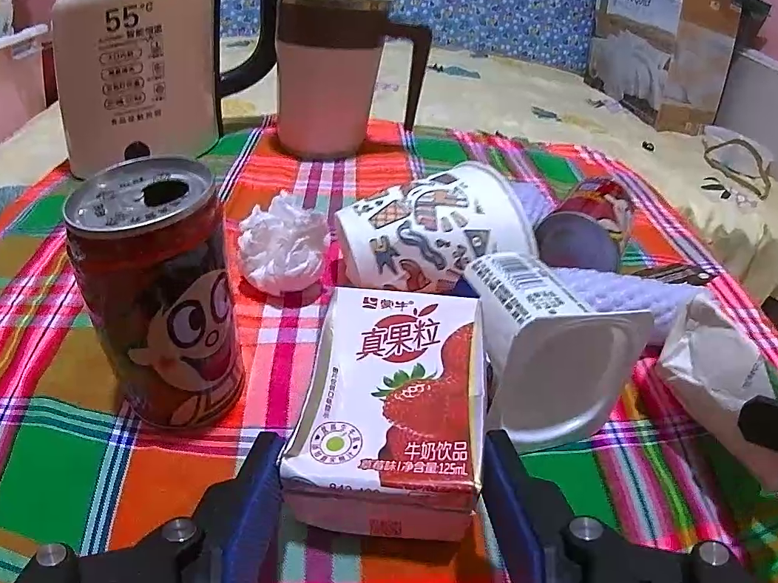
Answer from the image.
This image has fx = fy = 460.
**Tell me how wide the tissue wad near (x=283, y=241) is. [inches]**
1.6 inches

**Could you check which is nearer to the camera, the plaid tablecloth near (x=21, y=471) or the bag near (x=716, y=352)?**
the plaid tablecloth

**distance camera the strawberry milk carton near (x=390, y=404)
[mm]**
122 millimetres

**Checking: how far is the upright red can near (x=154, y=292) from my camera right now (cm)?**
11.3 centimetres

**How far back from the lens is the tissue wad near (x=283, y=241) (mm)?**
196 millimetres

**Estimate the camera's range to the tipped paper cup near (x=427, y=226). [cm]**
19.4 centimetres

